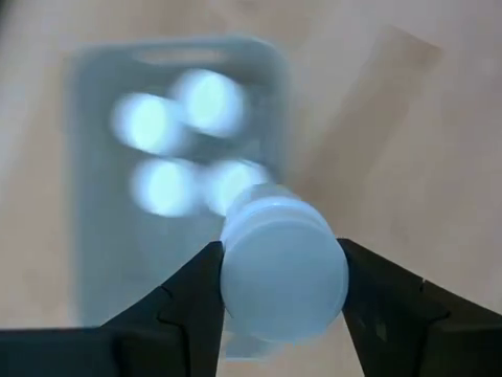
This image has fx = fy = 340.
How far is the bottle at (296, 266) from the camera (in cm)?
9.0
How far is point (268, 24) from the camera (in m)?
0.26
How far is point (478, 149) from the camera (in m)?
0.25
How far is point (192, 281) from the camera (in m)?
0.08
